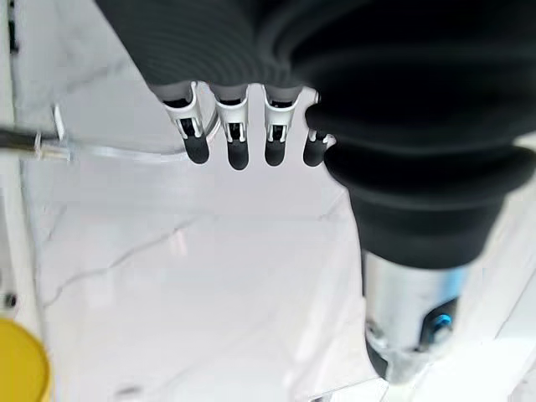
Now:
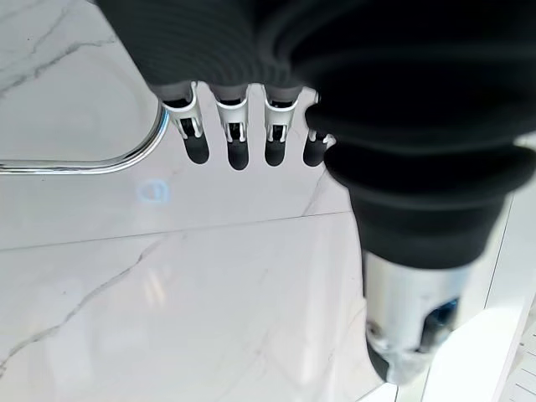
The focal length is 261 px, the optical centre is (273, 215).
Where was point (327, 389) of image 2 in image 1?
[318, 369]
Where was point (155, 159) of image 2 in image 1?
hidden
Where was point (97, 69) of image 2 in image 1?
hidden
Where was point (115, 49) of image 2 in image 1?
hidden
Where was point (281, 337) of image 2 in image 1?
[285, 317]
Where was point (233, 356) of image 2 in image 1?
[240, 322]
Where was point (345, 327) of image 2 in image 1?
[346, 321]
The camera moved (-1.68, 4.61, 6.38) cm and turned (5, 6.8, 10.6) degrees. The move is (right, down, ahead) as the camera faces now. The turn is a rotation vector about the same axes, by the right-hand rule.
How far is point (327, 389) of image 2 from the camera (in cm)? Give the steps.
In image 1: (318, 369)
Lens distortion: small
Without the rotation = (318, 369) rotated by (-5, -6.8, -10.6) degrees = (319, 389)
Disparity in x = 319 − 327 = -8 px, too small to triangulate
Depth by eye ≈ 92.1 cm
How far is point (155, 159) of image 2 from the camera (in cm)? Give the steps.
In image 1: hidden, so can't triangulate
Depth by eye ≈ 46.9 cm
